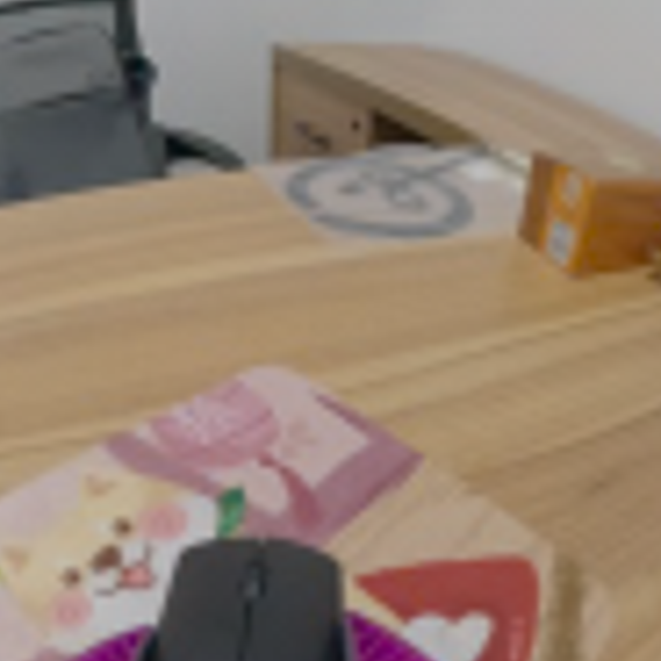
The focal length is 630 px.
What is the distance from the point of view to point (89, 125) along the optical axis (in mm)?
951

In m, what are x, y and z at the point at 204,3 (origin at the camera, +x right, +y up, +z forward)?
(-0.289, 0.834, 1.414)

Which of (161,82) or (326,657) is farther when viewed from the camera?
(161,82)

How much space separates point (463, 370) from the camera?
332mm

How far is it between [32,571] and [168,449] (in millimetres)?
80

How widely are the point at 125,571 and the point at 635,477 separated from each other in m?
0.236

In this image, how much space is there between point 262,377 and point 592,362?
19.8 cm

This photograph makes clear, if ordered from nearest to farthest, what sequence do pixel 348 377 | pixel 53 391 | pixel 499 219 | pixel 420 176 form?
pixel 53 391 → pixel 348 377 → pixel 499 219 → pixel 420 176

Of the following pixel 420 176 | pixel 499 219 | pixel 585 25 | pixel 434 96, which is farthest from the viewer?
pixel 585 25

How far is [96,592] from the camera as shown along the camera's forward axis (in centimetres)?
19.3

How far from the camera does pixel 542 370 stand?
1.116ft

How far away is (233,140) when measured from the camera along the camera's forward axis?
64.71 inches

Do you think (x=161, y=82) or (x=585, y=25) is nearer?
(x=585, y=25)

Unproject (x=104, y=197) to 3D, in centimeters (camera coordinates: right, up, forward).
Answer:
(-18.2, 11.2, 48.5)

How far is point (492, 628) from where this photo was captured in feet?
0.659

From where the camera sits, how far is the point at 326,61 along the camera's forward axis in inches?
42.80

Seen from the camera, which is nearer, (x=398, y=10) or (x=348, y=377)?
(x=348, y=377)

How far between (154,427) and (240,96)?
1488 mm

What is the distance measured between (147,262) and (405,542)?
0.841 ft

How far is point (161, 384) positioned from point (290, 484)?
3.52 inches

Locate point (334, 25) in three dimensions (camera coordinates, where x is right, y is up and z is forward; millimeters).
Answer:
(31, 840, 1585)

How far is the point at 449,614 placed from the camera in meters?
0.205

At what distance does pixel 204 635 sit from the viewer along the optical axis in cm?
12.6
